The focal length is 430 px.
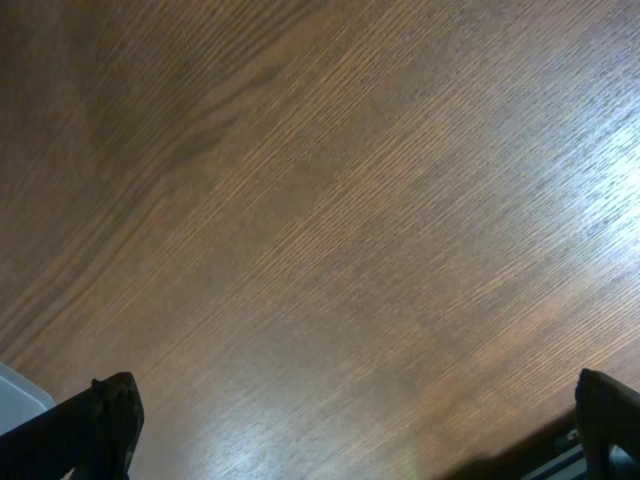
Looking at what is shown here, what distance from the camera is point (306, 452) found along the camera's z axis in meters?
0.349

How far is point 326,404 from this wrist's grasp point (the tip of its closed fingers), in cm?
25.0

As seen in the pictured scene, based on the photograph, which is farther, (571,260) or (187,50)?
(571,260)

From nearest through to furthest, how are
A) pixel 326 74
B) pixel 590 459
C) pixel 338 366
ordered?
pixel 590 459 → pixel 326 74 → pixel 338 366

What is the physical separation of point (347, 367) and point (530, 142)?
0.193 metres

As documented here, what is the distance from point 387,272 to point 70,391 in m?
0.265

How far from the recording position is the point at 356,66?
0.236 m

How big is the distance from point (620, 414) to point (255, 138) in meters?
0.224

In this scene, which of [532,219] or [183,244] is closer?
[532,219]

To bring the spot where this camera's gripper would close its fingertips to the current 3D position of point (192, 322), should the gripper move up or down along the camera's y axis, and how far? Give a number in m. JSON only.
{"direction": "down", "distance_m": 0.023}

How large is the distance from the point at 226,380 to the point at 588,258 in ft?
0.873

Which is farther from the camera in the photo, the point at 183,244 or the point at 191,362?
the point at 191,362

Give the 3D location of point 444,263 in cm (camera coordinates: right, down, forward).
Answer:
(8.1, 1.5, 27.4)

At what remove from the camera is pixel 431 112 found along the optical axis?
0.241 metres

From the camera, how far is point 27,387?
1.128 ft

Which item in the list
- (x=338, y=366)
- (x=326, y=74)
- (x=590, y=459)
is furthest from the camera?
(x=338, y=366)

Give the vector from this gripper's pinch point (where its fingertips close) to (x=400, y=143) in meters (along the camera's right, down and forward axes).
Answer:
(0.041, -0.091, 0.154)

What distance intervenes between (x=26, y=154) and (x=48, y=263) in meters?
0.075

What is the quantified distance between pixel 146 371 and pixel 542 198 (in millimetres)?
302

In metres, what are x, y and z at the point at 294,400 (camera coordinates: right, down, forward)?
(-0.019, 0.122, 0.329)

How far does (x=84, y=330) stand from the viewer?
12.74 inches

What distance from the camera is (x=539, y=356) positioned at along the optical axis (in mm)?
293

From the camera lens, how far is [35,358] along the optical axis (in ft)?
1.111

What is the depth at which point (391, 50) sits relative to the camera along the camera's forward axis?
0.758ft

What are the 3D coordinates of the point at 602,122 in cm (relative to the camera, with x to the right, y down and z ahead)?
(15.9, -6.7, 23.2)

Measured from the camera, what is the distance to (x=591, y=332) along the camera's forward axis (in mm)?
282

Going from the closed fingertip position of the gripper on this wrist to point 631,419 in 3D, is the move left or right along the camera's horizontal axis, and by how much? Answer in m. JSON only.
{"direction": "right", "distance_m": 0.049}
